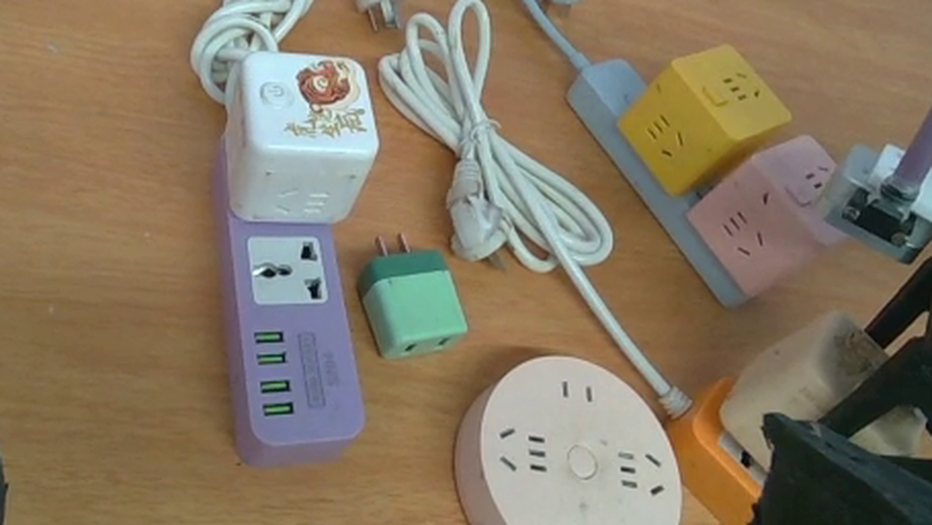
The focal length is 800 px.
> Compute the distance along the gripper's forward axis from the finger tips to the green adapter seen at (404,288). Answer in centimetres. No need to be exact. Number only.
25
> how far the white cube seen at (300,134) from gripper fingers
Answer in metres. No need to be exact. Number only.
0.24
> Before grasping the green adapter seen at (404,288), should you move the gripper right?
Yes.
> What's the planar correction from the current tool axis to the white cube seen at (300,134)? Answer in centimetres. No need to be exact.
left: 3; down: 6
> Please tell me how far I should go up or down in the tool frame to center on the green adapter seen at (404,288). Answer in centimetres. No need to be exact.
down: 14
